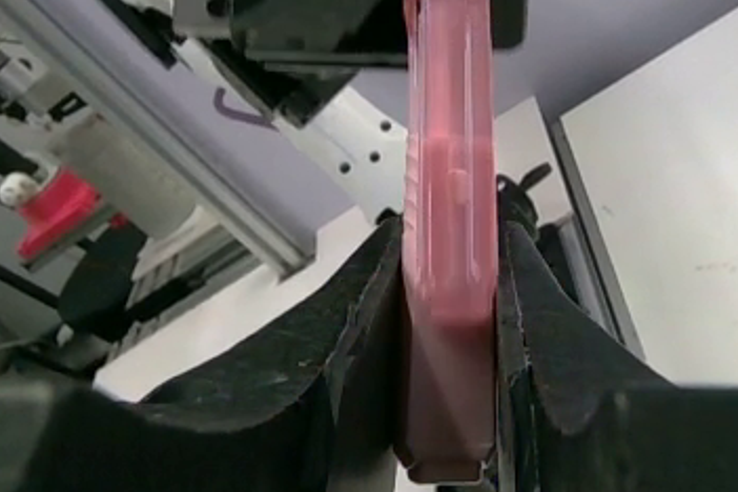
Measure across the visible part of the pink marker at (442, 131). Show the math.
Real size ≈ 1.2 cm
Edge pixels: (408, 131), (492, 132)
Apparent size = √((492 - 408)² + (132 - 131)²) = 84 px
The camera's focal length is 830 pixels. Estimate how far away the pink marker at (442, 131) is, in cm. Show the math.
Distance from the camera = focal length · real size / apparent size = 830 · 1.2 / 84 = 11.9 cm
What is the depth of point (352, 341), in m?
0.09
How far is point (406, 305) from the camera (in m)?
0.12
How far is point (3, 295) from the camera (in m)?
2.49
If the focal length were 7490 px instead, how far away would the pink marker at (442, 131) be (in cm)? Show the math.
Distance from the camera = focal length · real size / apparent size = 7490 · 1.2 / 84 = 107.0 cm
